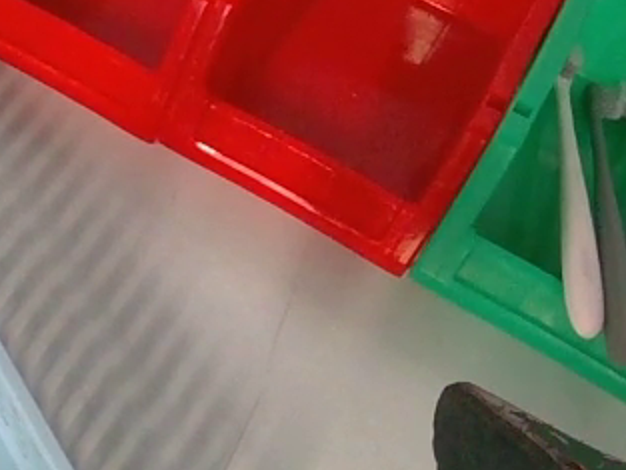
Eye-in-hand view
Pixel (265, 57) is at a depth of 42.8 cm.
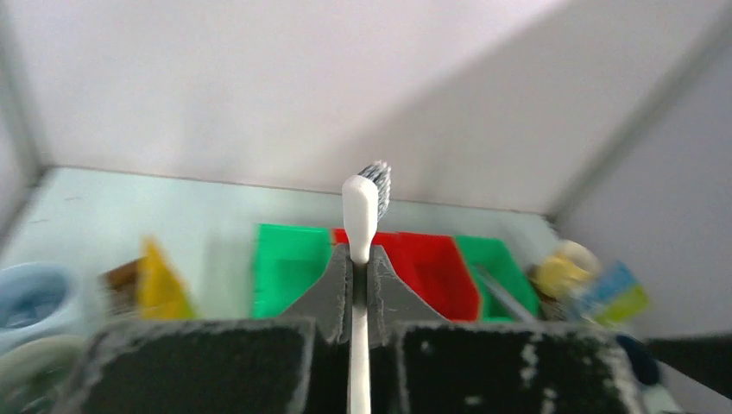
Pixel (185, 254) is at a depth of 59.5 cm.
